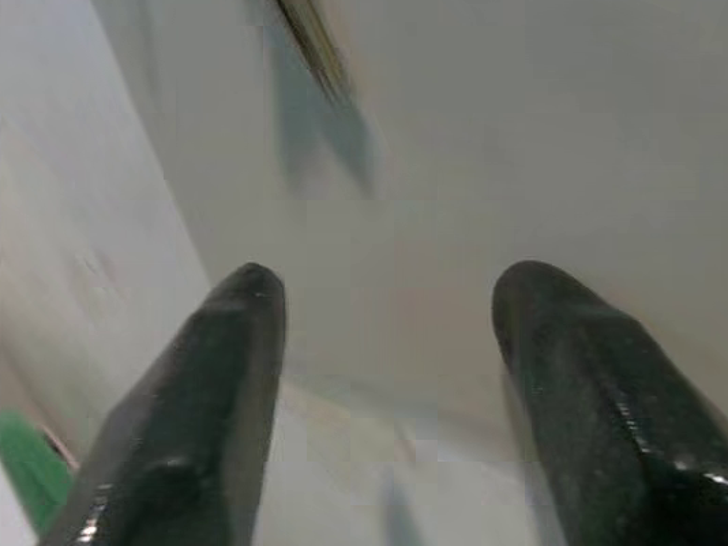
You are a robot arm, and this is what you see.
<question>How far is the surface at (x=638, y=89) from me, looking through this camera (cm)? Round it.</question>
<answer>around 7 cm</answer>
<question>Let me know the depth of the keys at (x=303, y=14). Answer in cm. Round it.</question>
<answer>around 10 cm</answer>
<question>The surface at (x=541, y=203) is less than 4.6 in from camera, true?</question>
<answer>yes</answer>
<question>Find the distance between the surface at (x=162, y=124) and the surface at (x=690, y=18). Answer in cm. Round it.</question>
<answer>around 15 cm</answer>
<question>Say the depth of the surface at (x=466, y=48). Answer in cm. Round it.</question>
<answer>around 8 cm</answer>
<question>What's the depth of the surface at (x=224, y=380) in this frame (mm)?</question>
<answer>around 65 mm</answer>
